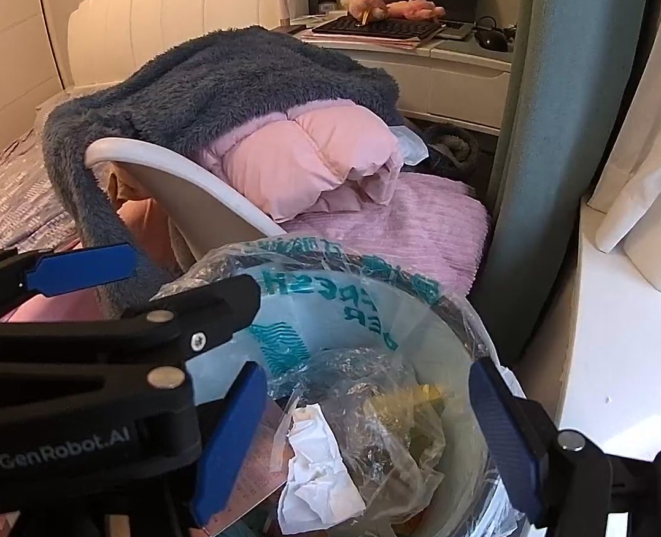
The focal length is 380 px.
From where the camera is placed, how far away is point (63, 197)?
1.030 ft

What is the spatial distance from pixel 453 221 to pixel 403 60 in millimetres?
342

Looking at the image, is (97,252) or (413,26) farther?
(413,26)

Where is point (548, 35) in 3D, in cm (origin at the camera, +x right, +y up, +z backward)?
(23.2, 26.0, -30.3)

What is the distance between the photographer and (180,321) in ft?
0.301

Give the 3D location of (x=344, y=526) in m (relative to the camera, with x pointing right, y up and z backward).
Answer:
(0.006, -0.177, -0.214)

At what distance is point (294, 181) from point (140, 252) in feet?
0.640

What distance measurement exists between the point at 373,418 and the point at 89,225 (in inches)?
12.34

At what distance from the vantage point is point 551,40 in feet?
1.003

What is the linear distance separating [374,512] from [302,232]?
0.705 feet

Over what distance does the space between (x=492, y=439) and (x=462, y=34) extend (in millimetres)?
818

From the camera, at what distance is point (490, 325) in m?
0.687

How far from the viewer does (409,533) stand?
24.9cm

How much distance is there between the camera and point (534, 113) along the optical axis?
0.377 meters

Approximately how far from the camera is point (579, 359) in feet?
0.983

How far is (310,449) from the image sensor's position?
236 mm

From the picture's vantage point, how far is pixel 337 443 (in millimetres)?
257

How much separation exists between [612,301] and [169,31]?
158.1 centimetres

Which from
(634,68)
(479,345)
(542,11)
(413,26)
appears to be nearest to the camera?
(479,345)

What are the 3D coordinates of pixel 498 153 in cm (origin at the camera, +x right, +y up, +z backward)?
(26.1, 18.3, -53.1)

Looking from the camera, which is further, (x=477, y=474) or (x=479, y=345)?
(x=479, y=345)

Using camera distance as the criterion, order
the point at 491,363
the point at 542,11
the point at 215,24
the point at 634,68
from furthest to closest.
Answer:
the point at 215,24 > the point at 634,68 > the point at 542,11 > the point at 491,363

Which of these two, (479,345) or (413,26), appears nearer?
(479,345)
